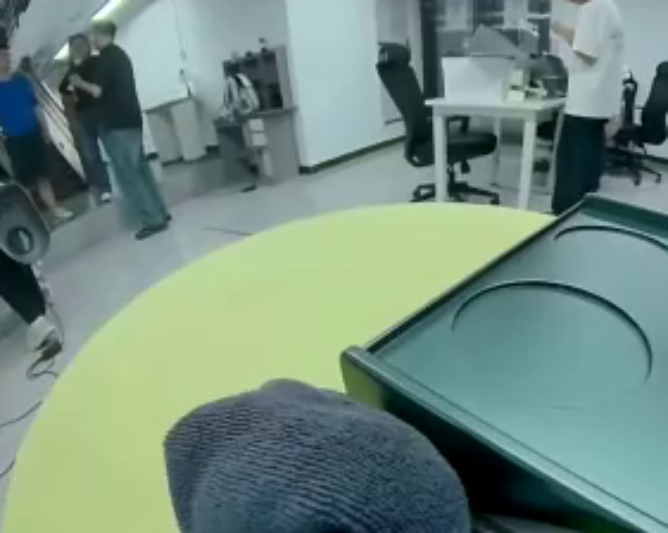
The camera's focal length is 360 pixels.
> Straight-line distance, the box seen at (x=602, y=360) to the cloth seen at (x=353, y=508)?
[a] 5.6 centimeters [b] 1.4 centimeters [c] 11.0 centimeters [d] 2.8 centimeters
c
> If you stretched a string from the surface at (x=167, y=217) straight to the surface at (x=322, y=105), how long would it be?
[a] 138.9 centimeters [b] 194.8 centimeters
b
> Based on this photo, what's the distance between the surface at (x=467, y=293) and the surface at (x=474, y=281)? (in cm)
1.1 centimeters
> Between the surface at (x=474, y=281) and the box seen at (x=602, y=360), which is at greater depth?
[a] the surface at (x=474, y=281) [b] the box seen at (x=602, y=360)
a
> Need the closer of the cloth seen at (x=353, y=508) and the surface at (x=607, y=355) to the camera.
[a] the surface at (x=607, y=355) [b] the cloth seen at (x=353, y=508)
b
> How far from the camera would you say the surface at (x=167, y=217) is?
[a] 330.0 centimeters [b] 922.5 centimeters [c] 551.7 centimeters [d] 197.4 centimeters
a
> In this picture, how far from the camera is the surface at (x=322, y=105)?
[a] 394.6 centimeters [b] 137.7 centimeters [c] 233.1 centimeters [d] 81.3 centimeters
a
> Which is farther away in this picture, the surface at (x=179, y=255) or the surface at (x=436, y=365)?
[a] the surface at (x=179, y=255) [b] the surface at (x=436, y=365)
a
